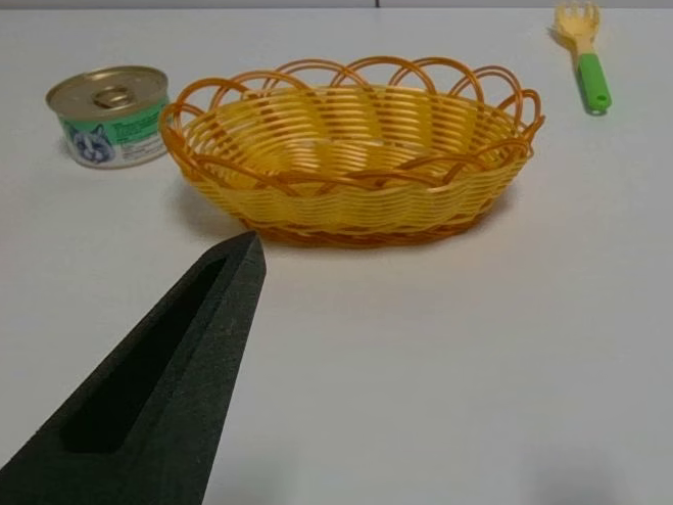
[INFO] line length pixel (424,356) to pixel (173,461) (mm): 187
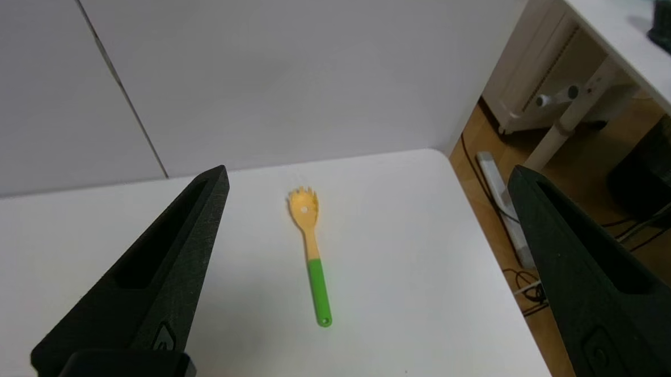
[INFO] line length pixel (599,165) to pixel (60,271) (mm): 1886
